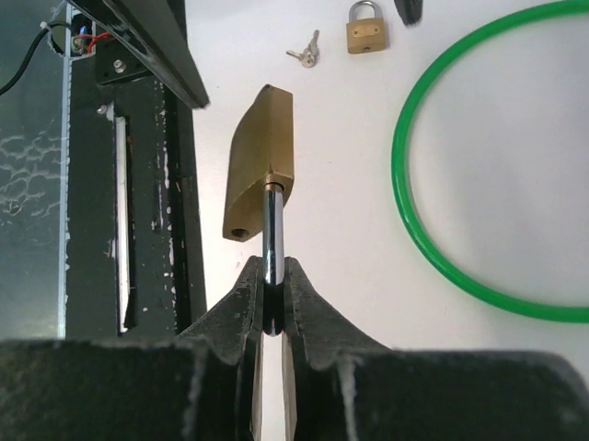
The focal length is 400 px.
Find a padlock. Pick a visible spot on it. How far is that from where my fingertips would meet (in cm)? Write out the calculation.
Where the fingertips would meet: pixel (275, 265), depth ≈ 14.9 cm
Padlock: pixel (366, 31), depth ≈ 39.1 cm
Ahead = object depth − fingertip depth = 39.1 − 14.9 = 24.2 cm
Right of the fingertips ≈ 8.8 cm
Down from the fingertips ≈ -20.4 cm
Straight-line distance = √(ahead² + right² + down²) = √(24.2² + 8.8² + (-20.4)²) = 32.9 cm
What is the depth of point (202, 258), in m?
0.39
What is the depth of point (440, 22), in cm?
39.0
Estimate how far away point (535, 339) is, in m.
0.31
